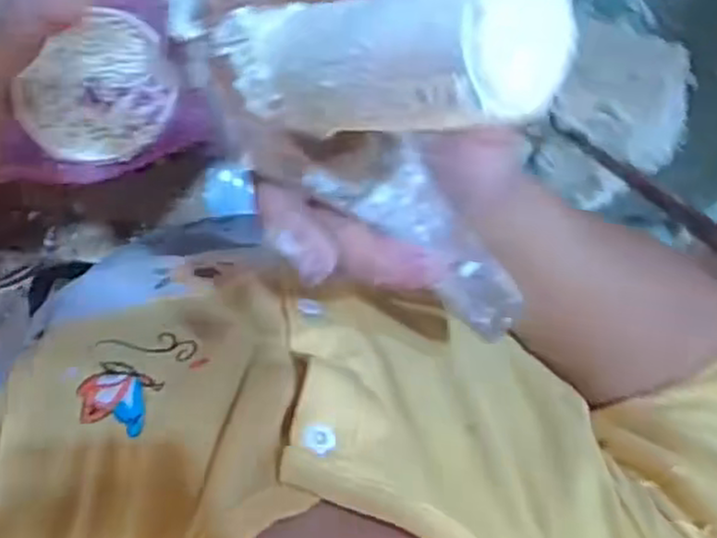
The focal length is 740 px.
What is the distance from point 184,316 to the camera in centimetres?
33.0

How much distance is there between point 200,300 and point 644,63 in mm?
513

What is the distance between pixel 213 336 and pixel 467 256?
119 millimetres

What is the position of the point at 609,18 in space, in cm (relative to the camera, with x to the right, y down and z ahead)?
(23.8, -23.9, 72.2)

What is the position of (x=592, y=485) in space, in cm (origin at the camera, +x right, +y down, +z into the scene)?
(8.5, 7.9, 27.5)

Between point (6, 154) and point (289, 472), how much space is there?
0.806ft

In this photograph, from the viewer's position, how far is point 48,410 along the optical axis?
277 millimetres

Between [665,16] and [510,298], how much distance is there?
20.87 inches

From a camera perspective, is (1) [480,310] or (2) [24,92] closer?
(1) [480,310]

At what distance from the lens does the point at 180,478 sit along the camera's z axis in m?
0.260

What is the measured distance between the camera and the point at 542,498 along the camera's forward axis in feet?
0.889

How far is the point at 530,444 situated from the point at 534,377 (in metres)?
0.047

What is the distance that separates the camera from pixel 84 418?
10.94 inches

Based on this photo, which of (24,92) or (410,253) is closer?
(410,253)

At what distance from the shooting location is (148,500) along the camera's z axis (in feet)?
0.823

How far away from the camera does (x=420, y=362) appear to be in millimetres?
325

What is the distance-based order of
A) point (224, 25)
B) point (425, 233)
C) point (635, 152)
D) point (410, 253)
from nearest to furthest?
1. point (224, 25)
2. point (410, 253)
3. point (425, 233)
4. point (635, 152)

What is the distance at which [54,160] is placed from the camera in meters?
0.399

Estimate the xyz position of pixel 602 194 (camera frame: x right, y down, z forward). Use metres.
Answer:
(0.210, -0.064, 0.655)

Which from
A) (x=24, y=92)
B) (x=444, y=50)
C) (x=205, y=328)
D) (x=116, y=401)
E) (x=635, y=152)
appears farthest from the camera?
(x=635, y=152)

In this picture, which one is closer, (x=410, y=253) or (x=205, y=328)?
(x=410, y=253)

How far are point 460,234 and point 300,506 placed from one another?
0.371 ft

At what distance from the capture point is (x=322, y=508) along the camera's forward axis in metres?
0.262
